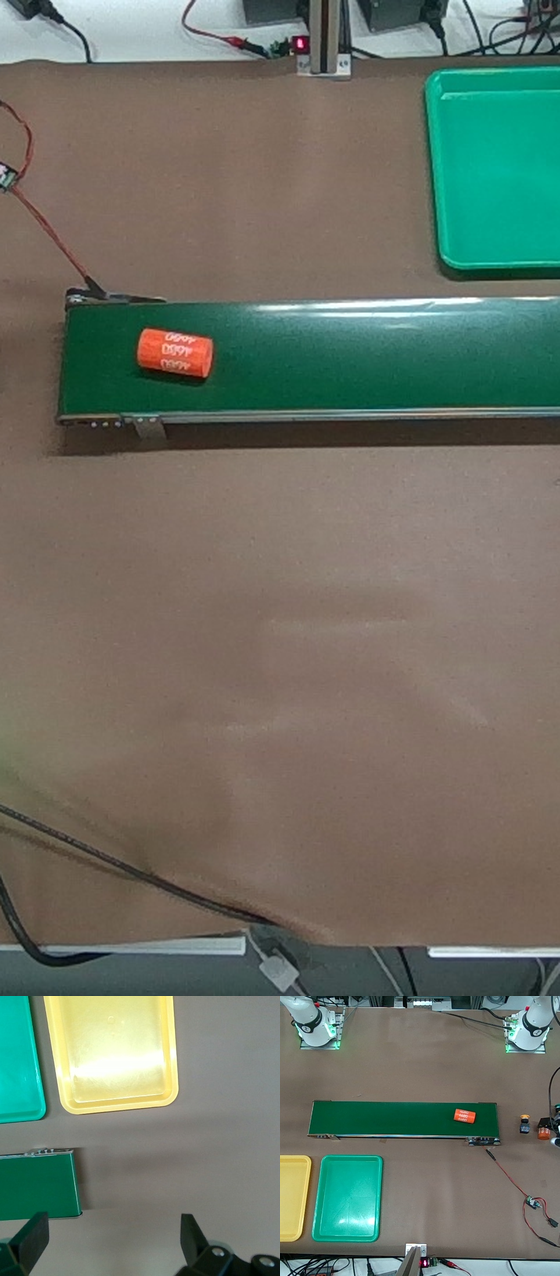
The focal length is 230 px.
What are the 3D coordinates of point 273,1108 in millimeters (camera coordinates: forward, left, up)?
(536, -313, 65)

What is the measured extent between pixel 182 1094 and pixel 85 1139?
0.256m

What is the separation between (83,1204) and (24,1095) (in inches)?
12.21

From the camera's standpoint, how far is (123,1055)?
509mm

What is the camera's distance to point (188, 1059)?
0.512 metres

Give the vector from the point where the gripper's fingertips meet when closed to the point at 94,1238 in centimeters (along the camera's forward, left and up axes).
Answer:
(44.1, 10.6, -21.9)

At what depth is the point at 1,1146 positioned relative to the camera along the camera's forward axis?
550mm

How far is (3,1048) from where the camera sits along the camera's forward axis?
50.2cm

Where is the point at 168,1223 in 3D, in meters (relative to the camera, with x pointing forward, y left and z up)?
(0.596, -0.074, -0.230)

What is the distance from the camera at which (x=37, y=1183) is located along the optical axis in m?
0.499

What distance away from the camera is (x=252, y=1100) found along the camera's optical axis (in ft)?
1.745

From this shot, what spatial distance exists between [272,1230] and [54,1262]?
0.599 meters

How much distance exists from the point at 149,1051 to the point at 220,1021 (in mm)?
166

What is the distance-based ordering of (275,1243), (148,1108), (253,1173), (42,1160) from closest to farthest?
(42,1160) < (148,1108) < (253,1173) < (275,1243)

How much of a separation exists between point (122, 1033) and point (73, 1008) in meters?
0.120

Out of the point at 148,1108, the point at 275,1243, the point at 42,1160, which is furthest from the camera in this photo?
the point at 275,1243

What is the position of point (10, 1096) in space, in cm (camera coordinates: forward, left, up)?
(52.4, 30.8, 9.4)

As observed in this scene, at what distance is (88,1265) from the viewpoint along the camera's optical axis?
62.1 cm

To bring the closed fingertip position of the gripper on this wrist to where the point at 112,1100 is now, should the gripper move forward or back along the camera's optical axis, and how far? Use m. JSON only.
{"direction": "forward", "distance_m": 0.362}

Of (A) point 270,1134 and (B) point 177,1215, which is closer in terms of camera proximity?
(A) point 270,1134

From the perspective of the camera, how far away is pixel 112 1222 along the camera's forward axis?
59.4 cm

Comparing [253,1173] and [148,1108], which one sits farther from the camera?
[253,1173]

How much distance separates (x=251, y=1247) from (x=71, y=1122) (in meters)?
0.577

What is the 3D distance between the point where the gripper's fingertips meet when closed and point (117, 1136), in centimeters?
39.0

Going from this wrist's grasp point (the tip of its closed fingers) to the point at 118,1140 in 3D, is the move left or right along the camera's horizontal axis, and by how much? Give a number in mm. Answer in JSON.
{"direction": "left", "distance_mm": 36}

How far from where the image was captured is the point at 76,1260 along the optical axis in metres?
0.618

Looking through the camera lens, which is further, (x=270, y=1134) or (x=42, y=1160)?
(x=270, y=1134)
